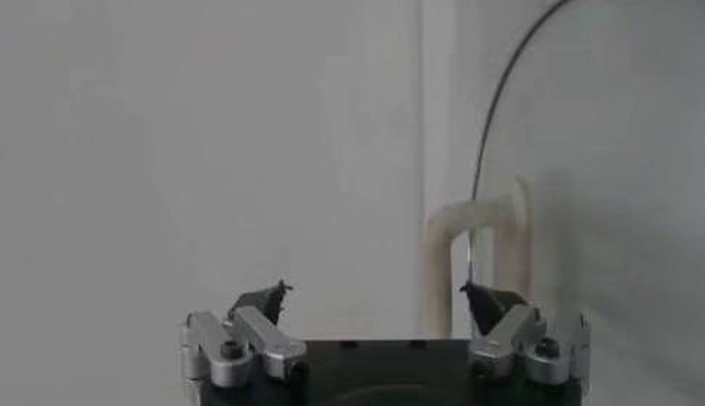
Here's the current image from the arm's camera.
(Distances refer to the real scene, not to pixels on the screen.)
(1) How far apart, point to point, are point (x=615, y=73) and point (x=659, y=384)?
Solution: The distance is about 12.6 centimetres.
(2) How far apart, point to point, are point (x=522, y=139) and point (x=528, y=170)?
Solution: The distance is about 2.1 centimetres.
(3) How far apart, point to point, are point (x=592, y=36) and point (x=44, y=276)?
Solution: The distance is about 54.6 centimetres.
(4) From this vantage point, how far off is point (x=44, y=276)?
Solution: Roughly 50.4 centimetres.
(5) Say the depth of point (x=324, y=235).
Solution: Roughly 55.9 centimetres from the viewpoint.
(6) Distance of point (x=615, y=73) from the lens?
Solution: Roughly 20.2 centimetres.
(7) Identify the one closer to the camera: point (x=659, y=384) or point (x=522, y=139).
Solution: Point (x=659, y=384) is closer to the camera.
